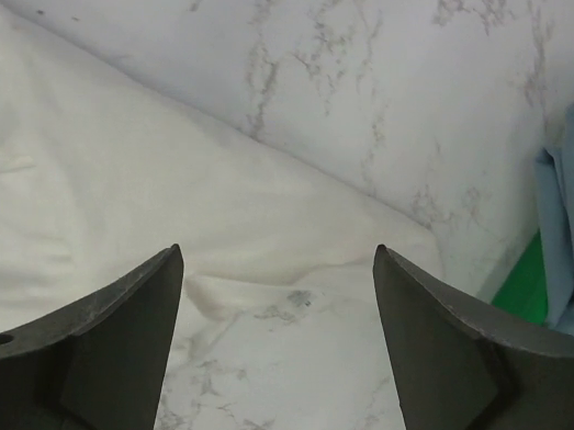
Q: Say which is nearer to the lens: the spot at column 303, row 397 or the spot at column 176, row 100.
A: The spot at column 176, row 100 sits closer.
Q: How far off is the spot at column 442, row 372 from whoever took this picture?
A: I'd estimate 3.5 inches.
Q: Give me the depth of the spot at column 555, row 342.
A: 2.9 inches or so.
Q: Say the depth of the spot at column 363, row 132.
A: The spot at column 363, row 132 sits about 13.6 inches away.
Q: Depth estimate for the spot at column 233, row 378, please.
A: That's 13.4 inches.
